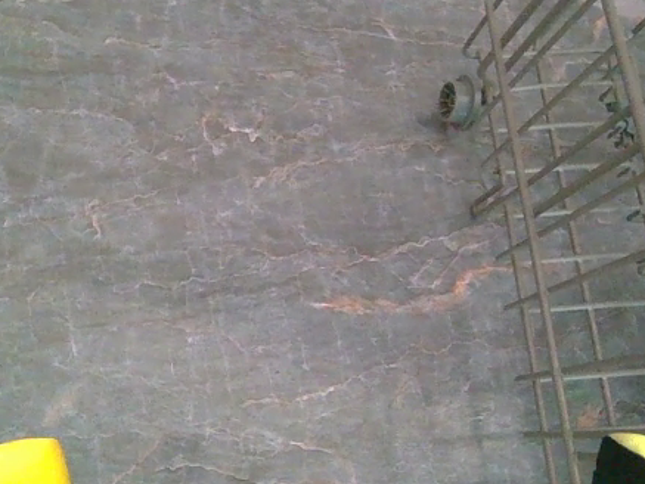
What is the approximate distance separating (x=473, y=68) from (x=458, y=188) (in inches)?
4.05

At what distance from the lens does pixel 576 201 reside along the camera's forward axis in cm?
41.2

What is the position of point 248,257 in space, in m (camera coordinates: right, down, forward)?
(-0.043, 0.009, 0.342)

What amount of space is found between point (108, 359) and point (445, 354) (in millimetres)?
193

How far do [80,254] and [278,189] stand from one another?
12.1cm

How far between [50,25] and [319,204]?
20.3cm

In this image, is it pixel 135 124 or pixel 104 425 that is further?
pixel 135 124

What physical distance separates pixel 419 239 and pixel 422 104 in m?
0.10

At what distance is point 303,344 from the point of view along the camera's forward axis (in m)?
0.33

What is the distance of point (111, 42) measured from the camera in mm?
370

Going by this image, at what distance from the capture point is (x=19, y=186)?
0.33 meters

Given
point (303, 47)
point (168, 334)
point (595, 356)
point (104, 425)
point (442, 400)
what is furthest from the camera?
point (303, 47)

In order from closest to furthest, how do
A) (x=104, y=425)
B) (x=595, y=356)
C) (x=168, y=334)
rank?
1. (x=104, y=425)
2. (x=168, y=334)
3. (x=595, y=356)

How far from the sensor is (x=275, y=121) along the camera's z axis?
37.8 centimetres

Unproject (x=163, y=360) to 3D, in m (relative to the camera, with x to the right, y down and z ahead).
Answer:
(-0.086, 0.064, 0.311)

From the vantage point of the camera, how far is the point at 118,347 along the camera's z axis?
308 mm

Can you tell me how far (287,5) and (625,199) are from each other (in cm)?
28.3

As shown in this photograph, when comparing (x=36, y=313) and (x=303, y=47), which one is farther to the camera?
(x=303, y=47)

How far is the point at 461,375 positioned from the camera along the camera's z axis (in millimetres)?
348

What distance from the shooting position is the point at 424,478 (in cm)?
32.2

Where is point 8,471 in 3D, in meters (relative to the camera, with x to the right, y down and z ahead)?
(-0.043, 0.032, 0.079)

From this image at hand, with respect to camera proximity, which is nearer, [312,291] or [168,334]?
[168,334]

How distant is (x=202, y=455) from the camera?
0.984 feet
